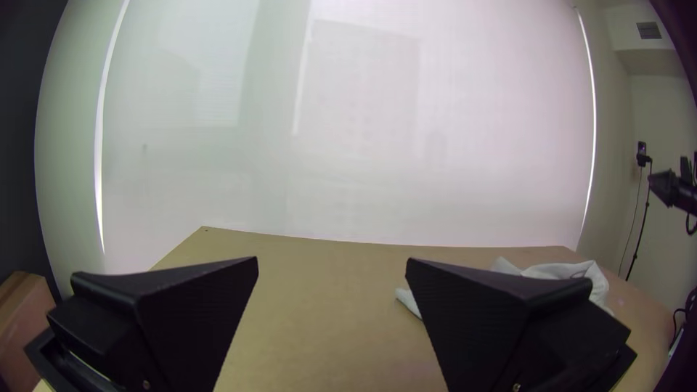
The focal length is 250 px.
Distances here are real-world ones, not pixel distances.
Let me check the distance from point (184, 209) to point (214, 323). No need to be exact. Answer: About 579 millimetres.
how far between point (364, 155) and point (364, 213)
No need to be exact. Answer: About 133 millimetres.
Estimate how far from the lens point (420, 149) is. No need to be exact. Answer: About 568 millimetres.
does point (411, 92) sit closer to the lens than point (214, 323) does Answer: Nope.
